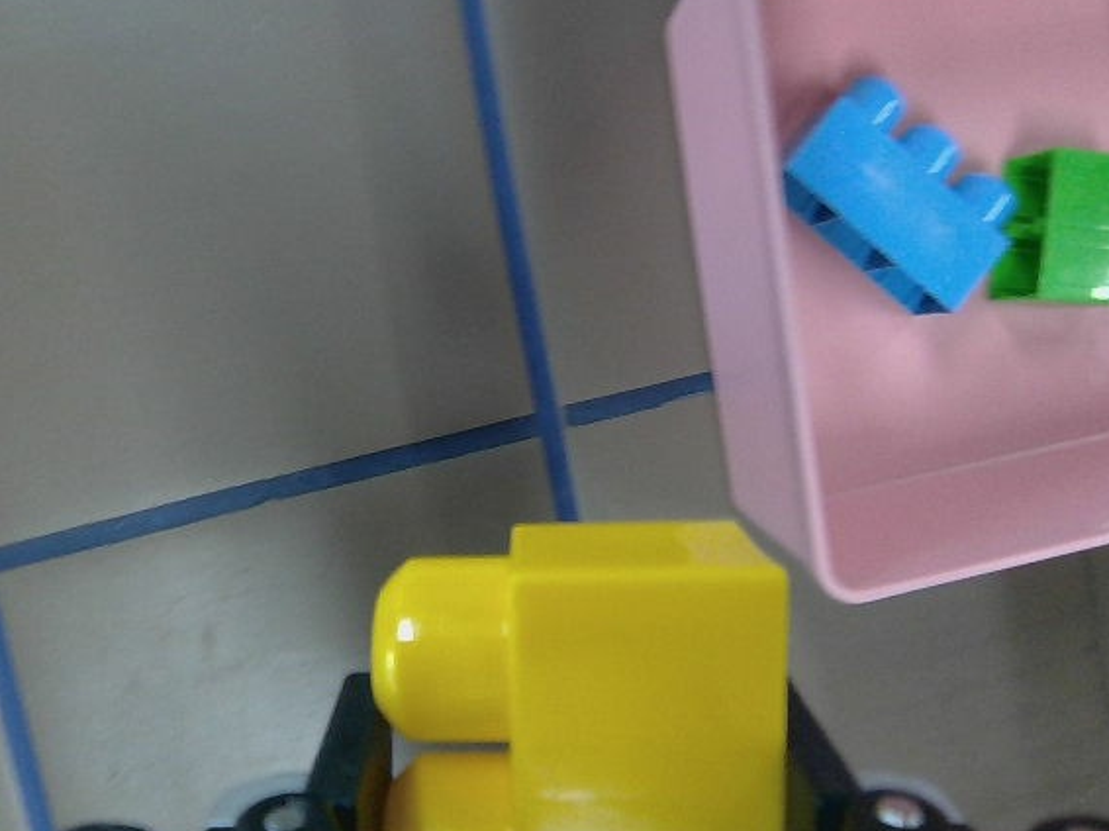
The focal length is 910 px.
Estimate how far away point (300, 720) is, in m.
0.39
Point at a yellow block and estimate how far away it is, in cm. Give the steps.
Pixel: (627, 675)
Edges: (373, 686), (786, 686)
Size in the image = 786 - 373 = 413 px
Real size ~ 6.0 cm
Depth = focal length * real size / size in the image = 910 * 6.0 / 413 = 13.2 cm
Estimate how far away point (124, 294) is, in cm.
37.5
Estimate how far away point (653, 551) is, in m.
0.14
